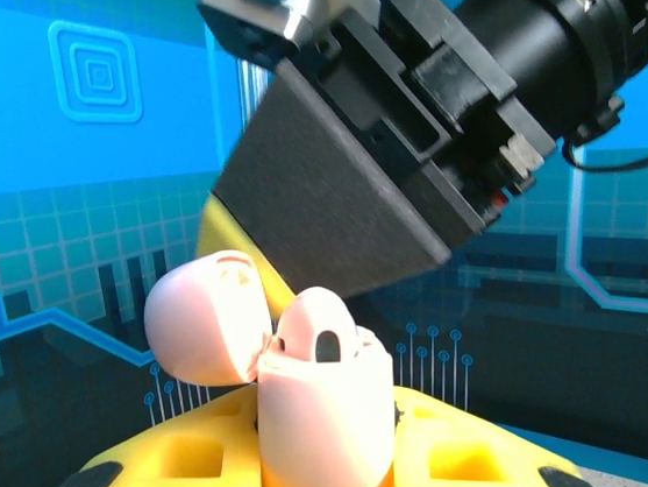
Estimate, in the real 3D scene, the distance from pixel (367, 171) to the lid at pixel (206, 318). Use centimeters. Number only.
5.1
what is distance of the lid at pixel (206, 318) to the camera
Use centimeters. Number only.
7.0
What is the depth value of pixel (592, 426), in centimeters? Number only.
63.1
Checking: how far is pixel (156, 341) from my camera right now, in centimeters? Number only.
7.5
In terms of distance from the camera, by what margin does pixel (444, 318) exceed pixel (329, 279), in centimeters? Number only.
60.9
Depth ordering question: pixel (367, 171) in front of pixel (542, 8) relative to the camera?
yes
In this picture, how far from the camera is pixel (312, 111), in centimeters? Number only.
10.3
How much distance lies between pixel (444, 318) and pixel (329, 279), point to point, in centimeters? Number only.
64.7
